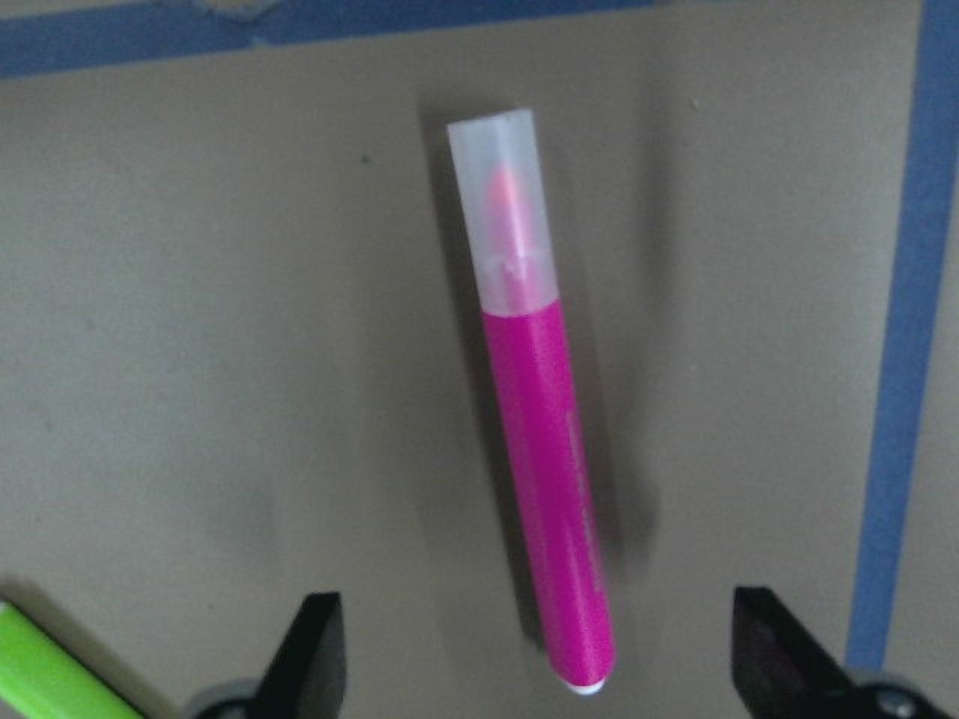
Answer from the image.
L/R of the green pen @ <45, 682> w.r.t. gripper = Left.
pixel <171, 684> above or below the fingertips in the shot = Below.
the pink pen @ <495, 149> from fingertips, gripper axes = Left: 9 mm, up: 99 mm and back: 24 mm.
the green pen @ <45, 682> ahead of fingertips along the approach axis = 7 mm.
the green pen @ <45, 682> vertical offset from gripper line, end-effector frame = Down: 23 mm.
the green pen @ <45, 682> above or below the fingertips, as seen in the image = Below.
